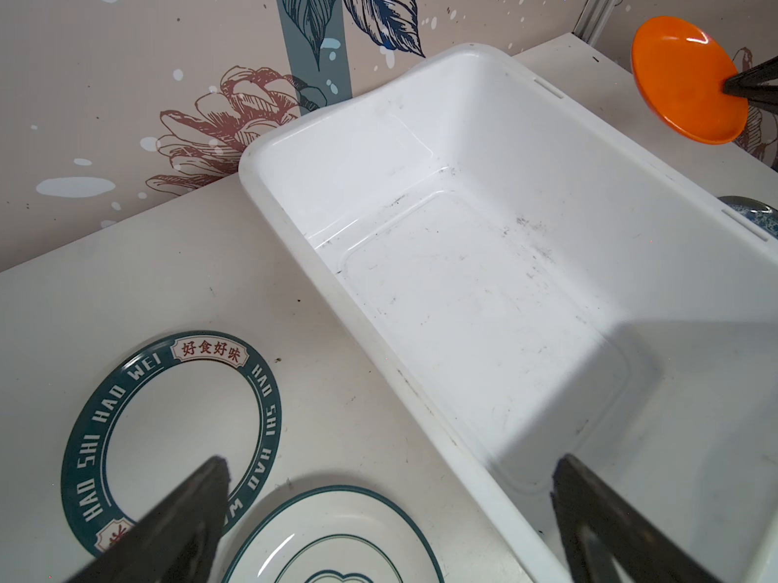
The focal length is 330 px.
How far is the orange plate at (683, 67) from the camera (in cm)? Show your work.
Actual span: about 15.0 cm
Opposite edges: (635, 35), (744, 127)
Span in pixels = sqrt((744 - 635)^2 + (127 - 35)^2) = 143 px
Distance from the camera = focal length * actual span / span in pixels = 330 * 15.0 / 143 = 34.6 cm
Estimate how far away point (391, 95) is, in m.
0.341
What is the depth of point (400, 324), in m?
0.371
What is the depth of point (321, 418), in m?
0.327
